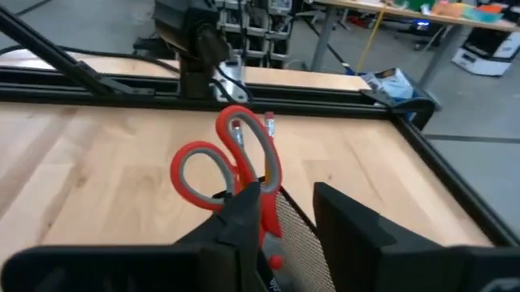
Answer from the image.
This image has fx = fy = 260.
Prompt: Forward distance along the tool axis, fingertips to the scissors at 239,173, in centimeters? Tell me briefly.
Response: 6.4 cm along the approach axis.

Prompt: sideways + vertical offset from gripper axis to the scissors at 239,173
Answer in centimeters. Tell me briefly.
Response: Shift 2.5 cm to the left and 2.4 cm down.

